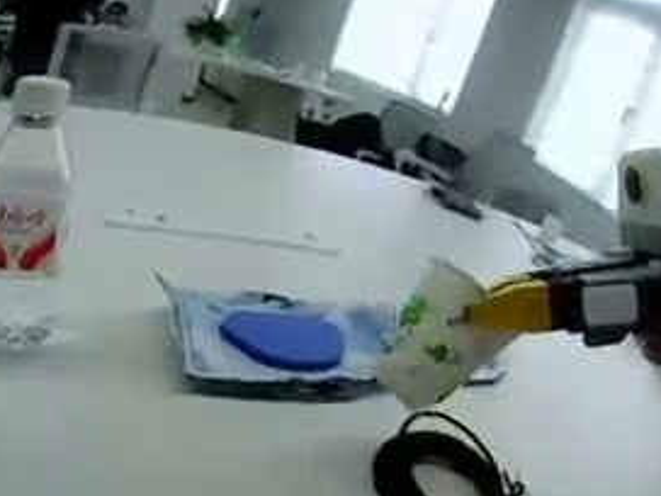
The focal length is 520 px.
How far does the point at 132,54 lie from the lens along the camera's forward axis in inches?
71.63

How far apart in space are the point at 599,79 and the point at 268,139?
2247mm

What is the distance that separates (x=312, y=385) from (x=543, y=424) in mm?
275

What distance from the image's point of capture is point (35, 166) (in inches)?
9.84

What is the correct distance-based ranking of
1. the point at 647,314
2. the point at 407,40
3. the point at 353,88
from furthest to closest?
1. the point at 353,88
2. the point at 407,40
3. the point at 647,314

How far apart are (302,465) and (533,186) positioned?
2755 mm

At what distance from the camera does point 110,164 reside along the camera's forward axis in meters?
0.68

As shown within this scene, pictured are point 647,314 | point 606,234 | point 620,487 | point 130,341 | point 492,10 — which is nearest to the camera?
point 647,314

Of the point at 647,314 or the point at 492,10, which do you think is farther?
the point at 492,10

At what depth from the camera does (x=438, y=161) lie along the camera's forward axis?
2746mm

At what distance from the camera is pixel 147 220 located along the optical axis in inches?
21.29

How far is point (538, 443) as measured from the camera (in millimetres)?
446

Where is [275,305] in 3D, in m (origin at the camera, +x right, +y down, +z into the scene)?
(-0.049, 0.052, 0.463)

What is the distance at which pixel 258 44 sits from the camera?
19.038 feet

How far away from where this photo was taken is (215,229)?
583 millimetres

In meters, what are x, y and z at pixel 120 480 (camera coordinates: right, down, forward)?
(-0.110, 0.121, 0.235)

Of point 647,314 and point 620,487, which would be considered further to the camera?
point 620,487

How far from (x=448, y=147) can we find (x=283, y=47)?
318.1 centimetres

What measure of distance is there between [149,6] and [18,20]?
3.49m

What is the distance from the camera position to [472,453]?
36.8cm

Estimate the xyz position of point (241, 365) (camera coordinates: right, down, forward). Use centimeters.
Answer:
(-6.4, 8.5, 36.0)

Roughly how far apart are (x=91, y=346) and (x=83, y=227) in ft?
0.65

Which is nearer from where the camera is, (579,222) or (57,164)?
(57,164)
